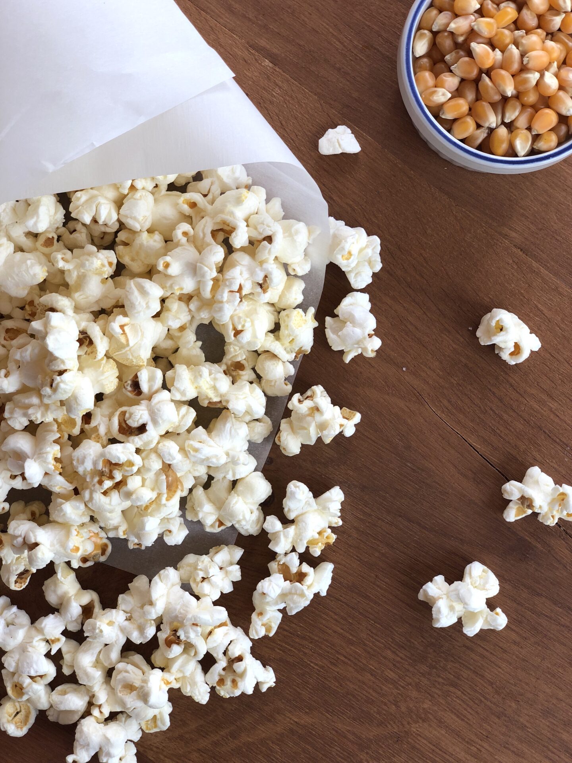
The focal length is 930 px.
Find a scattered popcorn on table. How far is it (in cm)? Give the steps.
Pixel: (464, 601)
Opposite edges: (419, 594), (501, 610)
Size in the image = √((501 − 419)² + (610 − 594)²) = 84 px
Actual size ≈ 2.8 cm
Depth = focal length × actual size / size in the image = 930 × 2.8 / 84 = 31.0 cm
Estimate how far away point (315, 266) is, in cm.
30.5
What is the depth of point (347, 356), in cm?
30.8
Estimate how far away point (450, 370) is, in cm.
31.6
